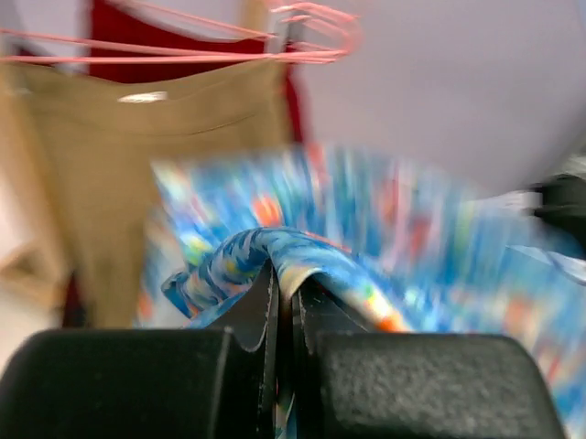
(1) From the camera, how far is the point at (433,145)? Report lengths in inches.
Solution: 30.7 in
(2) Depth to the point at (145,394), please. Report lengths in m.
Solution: 0.030 m
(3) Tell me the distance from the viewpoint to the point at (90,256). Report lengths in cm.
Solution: 40.8 cm
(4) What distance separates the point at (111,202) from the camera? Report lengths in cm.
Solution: 40.4 cm
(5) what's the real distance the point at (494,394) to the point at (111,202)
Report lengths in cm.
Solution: 43.9 cm
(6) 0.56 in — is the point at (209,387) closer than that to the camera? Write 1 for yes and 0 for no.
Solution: 0
